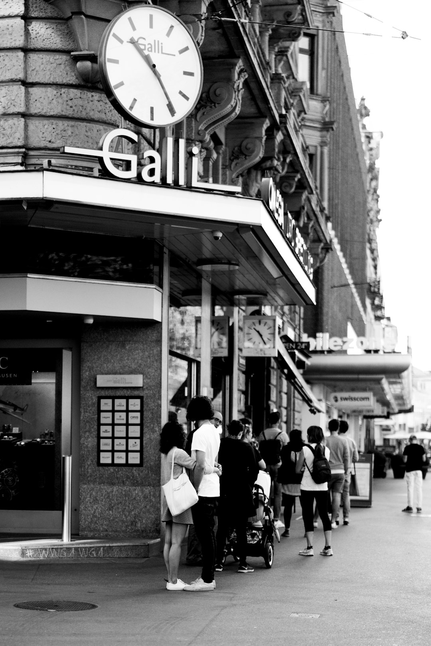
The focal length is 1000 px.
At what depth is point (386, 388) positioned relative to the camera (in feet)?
147

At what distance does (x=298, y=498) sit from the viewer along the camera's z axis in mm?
25562

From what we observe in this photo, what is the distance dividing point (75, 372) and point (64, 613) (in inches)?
211

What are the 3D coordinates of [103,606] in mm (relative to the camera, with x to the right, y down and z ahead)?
(-977, 2468, 8711)

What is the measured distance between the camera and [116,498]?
1299cm

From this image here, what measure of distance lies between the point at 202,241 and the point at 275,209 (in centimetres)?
137

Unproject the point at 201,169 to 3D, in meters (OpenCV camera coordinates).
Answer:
(-0.25, -2.69, 17.58)

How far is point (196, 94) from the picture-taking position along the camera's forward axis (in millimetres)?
12867

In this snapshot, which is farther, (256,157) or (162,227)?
(256,157)

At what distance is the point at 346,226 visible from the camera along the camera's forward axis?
53.2 meters

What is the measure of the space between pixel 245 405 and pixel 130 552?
11866mm

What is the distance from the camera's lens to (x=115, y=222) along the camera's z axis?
474 inches

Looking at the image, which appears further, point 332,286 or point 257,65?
point 332,286

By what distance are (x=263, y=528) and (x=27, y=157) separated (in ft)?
18.1

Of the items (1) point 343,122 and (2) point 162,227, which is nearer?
(2) point 162,227

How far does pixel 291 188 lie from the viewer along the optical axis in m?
25.4

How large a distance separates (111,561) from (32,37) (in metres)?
6.71

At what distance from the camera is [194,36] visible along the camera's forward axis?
14.1 meters

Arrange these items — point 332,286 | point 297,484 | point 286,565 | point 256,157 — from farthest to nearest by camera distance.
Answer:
point 332,286
point 256,157
point 297,484
point 286,565

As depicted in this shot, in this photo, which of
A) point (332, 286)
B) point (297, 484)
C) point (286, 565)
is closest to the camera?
point (286, 565)

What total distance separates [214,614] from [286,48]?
18452 mm

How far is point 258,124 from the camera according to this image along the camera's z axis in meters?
19.8

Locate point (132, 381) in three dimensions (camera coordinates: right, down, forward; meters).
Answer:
(-1.09, 0.77, 13.15)
